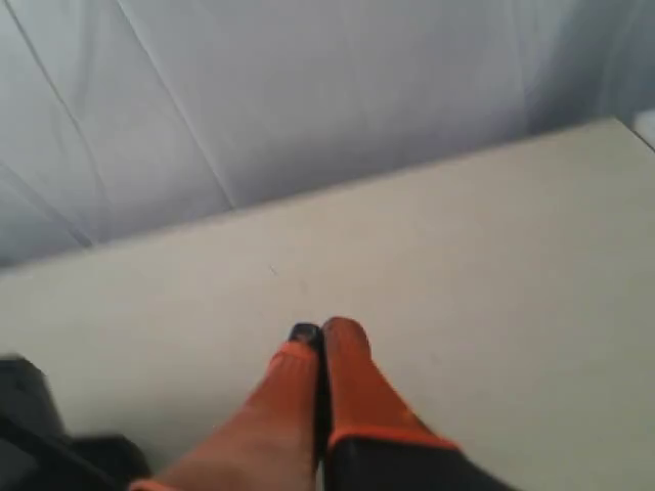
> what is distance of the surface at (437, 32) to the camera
62.0 cm
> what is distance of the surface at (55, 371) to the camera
59.0 cm
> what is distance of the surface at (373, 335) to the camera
51.8 cm
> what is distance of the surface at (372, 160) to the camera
74.0 cm
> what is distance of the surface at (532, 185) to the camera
61.3 cm
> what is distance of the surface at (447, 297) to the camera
52.8 cm
